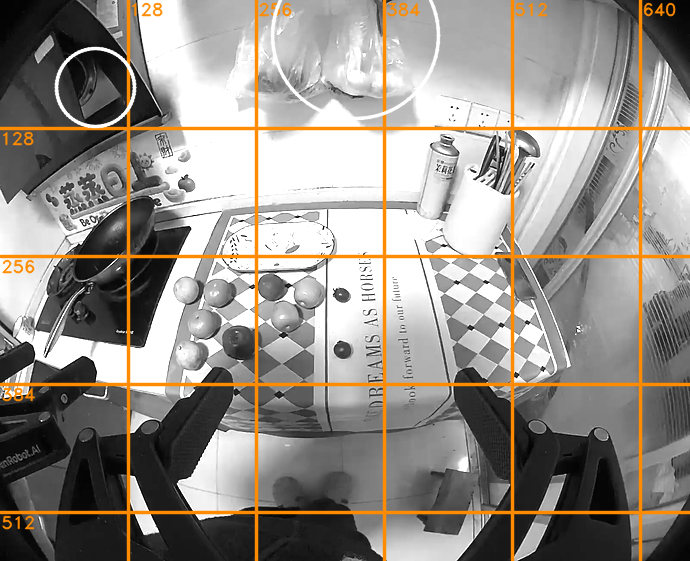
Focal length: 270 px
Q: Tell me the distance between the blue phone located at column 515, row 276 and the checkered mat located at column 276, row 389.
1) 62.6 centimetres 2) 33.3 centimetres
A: 1)
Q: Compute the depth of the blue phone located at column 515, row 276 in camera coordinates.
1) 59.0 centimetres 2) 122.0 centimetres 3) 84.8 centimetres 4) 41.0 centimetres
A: 1)
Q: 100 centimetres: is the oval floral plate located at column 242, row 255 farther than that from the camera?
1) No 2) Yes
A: 1)
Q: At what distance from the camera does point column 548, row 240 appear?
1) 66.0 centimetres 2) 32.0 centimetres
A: 1)
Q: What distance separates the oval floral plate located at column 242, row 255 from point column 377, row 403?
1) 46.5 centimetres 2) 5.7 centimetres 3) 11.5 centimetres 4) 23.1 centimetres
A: 1)
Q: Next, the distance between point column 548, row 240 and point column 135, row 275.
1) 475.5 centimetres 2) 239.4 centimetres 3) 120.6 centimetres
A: 3)
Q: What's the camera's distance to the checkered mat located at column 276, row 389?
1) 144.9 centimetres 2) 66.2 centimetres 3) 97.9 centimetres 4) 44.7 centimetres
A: 4)
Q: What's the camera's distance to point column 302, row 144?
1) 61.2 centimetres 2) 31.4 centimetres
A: 1)
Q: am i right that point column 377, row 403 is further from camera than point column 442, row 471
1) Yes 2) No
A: 2)
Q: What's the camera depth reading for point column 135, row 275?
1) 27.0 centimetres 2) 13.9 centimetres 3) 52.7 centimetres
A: 3)
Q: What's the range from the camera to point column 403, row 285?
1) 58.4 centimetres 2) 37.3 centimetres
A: 1)
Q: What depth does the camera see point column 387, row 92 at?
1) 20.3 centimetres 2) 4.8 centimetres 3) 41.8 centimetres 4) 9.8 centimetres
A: 3)
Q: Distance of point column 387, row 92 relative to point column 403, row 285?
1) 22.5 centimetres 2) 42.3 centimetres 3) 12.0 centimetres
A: 2)
